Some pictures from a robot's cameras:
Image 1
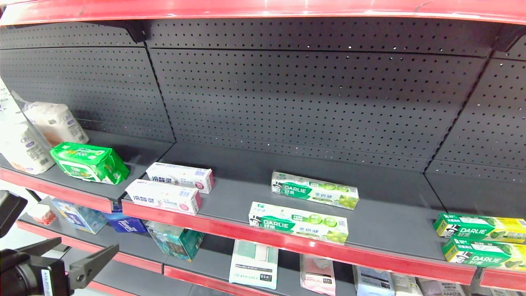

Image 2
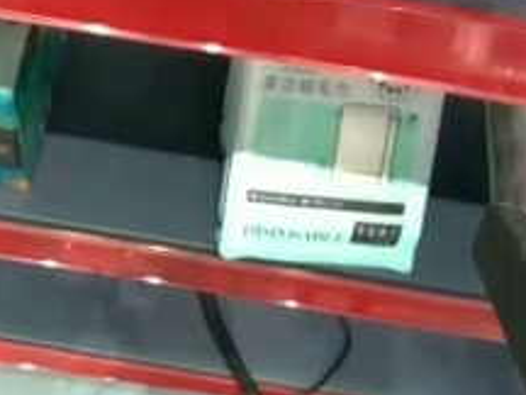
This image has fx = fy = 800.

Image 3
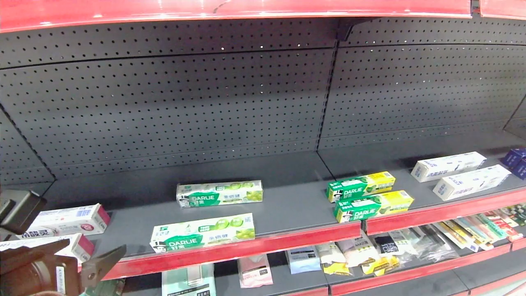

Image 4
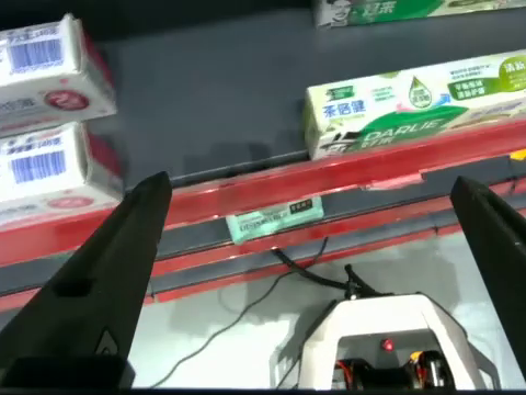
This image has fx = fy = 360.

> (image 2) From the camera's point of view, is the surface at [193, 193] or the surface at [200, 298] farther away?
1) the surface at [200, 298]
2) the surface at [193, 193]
1
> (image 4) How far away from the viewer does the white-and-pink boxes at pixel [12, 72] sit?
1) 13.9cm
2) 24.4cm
2
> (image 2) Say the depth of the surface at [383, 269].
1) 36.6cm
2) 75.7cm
2
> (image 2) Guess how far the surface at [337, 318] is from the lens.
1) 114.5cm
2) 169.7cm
1
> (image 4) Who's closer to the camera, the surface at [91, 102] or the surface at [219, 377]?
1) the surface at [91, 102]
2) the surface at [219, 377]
1
